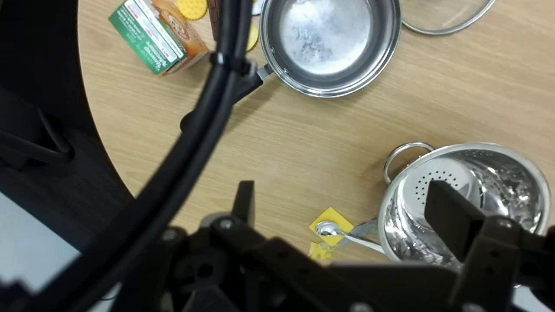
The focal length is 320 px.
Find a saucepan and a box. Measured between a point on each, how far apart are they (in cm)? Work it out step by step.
Saucepan: at (327, 36), depth ≈ 49.1 cm
Box: at (158, 36), depth ≈ 39.8 cm
Offset in the image plane ≈ 22.8 cm
Depth offset = 49.1 - 39.8 = 9.3 cm
Total distance = sqrt(offset in the image plane^2 + depth offset^2) = sqrt(22.8^2 + 9.3^2) = 24.6 cm
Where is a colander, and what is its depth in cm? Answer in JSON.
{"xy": [503, 173], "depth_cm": 48.6}
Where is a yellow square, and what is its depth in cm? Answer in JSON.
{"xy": [331, 213], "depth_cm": 60.0}
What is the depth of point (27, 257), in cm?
136.4
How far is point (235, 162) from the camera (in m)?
0.579
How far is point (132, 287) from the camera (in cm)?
8.5
